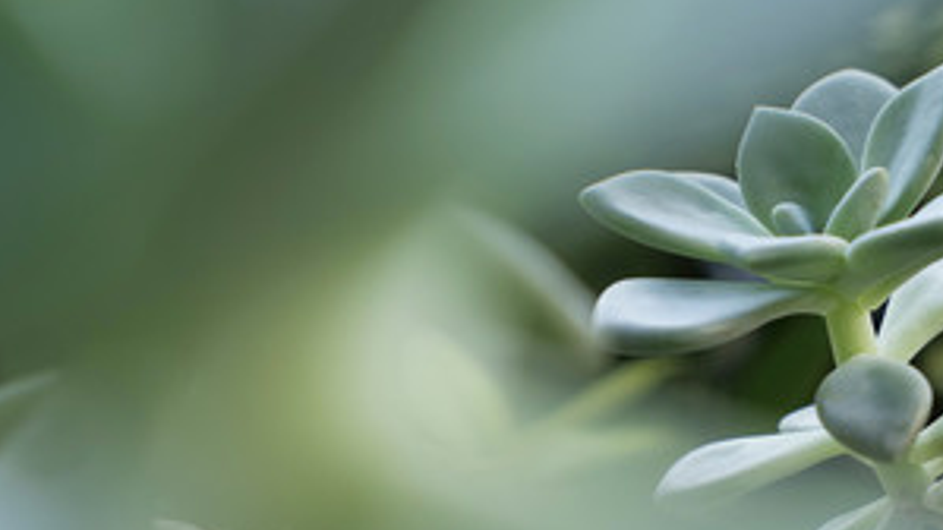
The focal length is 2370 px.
At its longest, the thick oval leaf @ column 685, row 313 measures roughly 31 millimetres.
From the succulent rosette @ column 815, row 212 to the thick oval leaf @ column 685, row 313 it is 37 millimetres.
